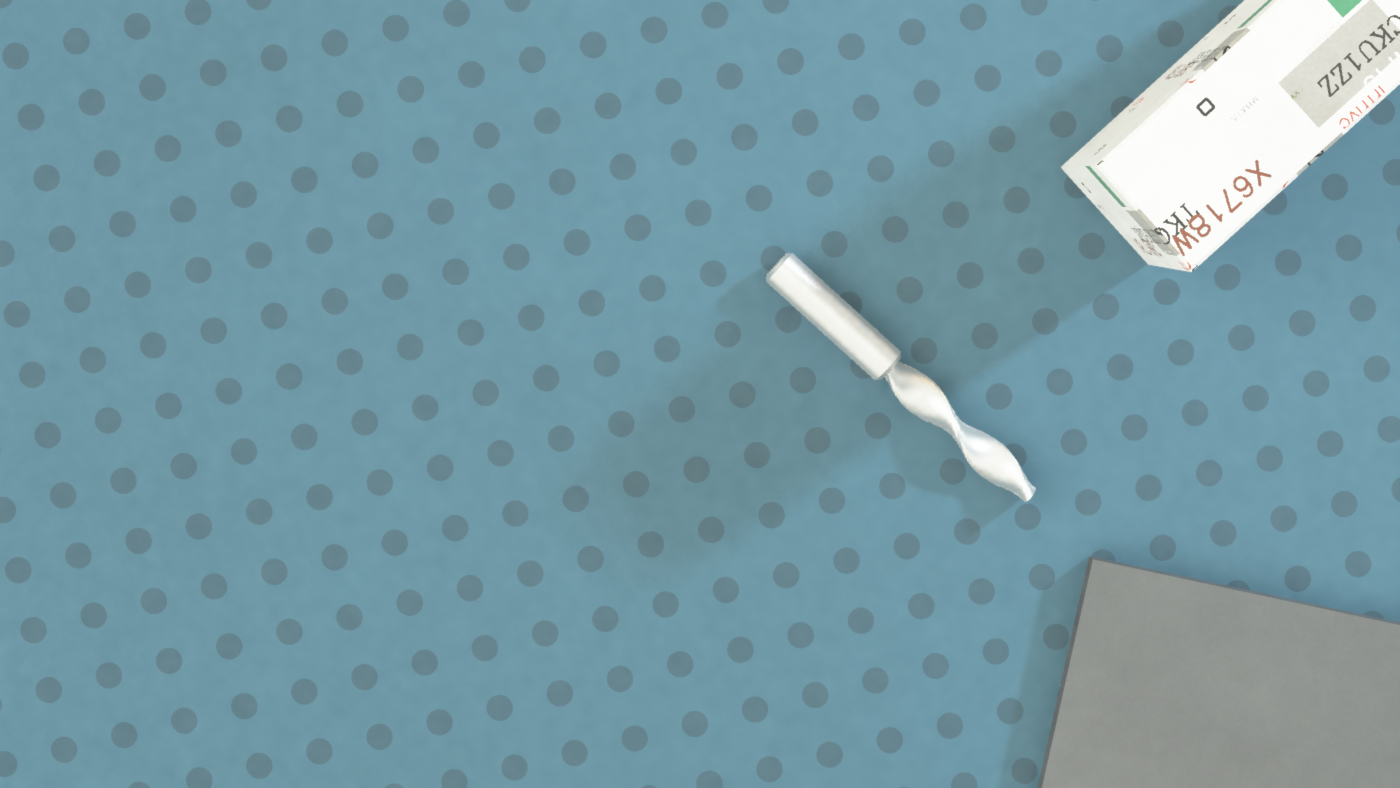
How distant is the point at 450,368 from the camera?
786 mm

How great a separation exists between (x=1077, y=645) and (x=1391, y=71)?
6.03 inches

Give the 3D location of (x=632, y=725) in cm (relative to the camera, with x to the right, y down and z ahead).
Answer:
(-1.5, 7.6, 79.1)

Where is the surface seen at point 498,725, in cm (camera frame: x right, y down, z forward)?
(-4.6, 7.6, 79.1)

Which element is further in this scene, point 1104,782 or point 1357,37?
point 1104,782

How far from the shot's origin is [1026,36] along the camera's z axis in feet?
2.565

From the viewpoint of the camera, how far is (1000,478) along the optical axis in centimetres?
78.2

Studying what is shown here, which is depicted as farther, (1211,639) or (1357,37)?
(1211,639)

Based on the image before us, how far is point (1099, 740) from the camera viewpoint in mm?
784

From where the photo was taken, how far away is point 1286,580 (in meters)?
0.789

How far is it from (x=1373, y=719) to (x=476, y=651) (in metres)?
0.205

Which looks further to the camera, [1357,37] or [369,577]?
[369,577]

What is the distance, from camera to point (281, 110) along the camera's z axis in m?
0.782

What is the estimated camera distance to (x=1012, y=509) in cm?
78.8

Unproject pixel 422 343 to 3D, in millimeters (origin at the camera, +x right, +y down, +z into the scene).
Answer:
(-63, -12, 786)

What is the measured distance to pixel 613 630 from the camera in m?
0.790

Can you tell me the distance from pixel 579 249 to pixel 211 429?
0.307ft

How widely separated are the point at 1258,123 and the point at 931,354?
4.21 inches

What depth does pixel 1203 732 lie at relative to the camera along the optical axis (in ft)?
2.572

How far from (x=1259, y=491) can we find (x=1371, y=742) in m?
0.062
